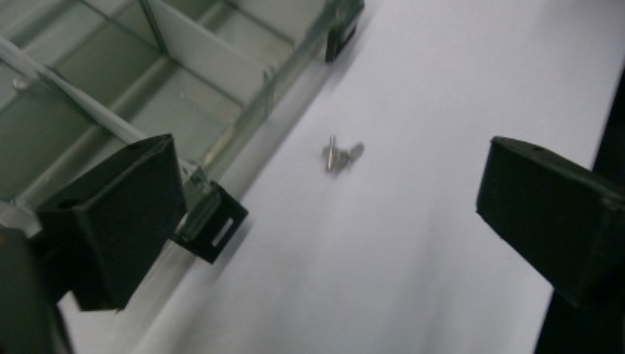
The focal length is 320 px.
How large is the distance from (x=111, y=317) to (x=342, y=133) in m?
0.133

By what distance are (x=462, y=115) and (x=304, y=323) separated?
0.470 feet

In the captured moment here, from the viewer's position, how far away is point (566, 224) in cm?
6.5

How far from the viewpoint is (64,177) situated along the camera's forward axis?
14.1 cm

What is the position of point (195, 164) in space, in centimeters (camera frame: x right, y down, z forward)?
(-4.1, -0.4, 11.2)

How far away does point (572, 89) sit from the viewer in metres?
0.208

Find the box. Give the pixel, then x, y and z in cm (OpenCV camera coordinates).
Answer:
(111, 89), at (-9.2, -4.0, 14.6)

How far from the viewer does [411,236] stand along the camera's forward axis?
0.160 meters

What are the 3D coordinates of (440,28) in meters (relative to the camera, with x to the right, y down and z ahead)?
(0.082, -0.095, 0.203)

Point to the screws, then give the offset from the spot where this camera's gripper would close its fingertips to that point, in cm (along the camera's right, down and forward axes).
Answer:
(339, 157), offset (0.9, -0.6, 5.7)

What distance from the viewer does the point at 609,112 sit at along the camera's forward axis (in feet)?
0.686

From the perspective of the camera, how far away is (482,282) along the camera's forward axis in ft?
0.524

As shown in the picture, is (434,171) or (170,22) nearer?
(170,22)

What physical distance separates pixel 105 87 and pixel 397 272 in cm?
15.8

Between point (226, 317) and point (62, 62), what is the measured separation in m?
0.117

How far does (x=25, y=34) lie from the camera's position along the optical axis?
0.156 metres

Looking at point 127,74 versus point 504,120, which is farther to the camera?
point 504,120

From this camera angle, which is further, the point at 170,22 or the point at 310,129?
the point at 310,129

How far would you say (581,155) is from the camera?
0.633ft
